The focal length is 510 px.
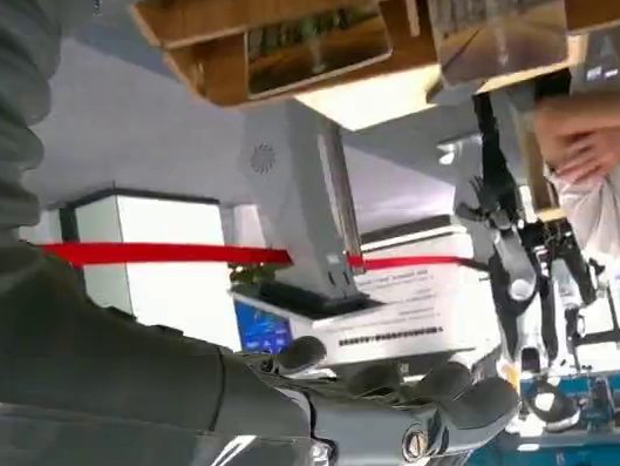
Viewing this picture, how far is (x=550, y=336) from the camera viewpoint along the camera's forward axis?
193.9 centimetres

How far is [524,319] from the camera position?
6.153 feet

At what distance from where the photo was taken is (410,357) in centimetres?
787.4

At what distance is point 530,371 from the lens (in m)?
1.906

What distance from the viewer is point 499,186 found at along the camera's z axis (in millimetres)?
2074

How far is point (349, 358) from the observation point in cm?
843.3

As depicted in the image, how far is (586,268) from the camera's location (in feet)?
13.123

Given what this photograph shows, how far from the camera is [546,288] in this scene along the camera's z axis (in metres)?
2.020

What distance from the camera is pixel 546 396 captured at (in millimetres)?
2131
